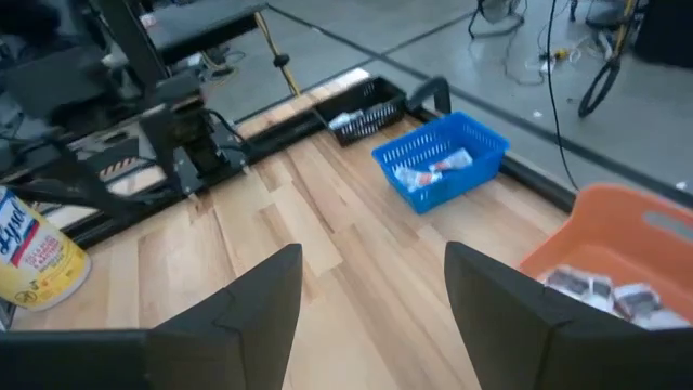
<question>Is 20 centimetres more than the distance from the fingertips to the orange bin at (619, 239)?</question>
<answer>No.</answer>
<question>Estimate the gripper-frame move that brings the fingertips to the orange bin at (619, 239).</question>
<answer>26.8 centimetres to the right, then 10.7 centimetres down, then 21.7 centimetres forward.</answer>
